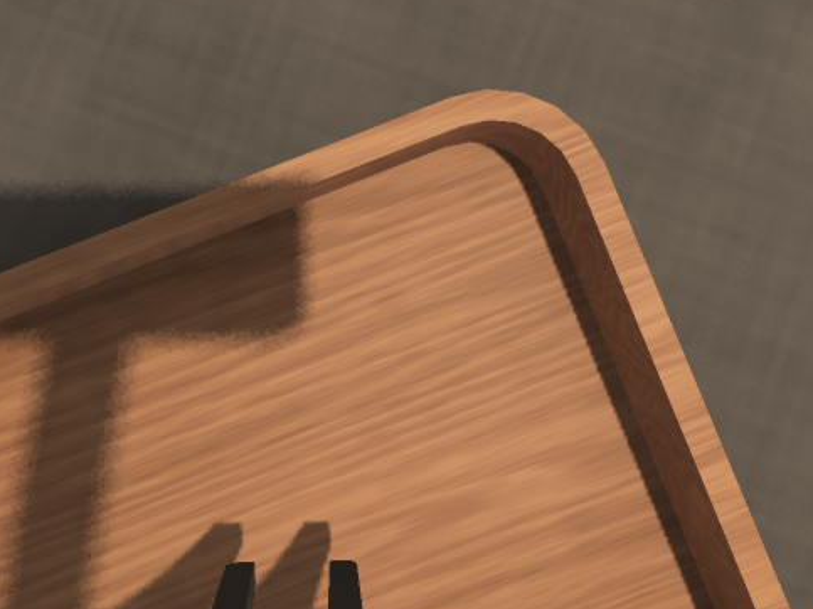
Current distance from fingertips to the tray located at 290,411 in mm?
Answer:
37
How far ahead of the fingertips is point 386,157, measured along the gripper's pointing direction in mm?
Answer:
24
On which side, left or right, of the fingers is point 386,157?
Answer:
right
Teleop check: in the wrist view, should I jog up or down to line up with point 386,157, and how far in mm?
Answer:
up: 76
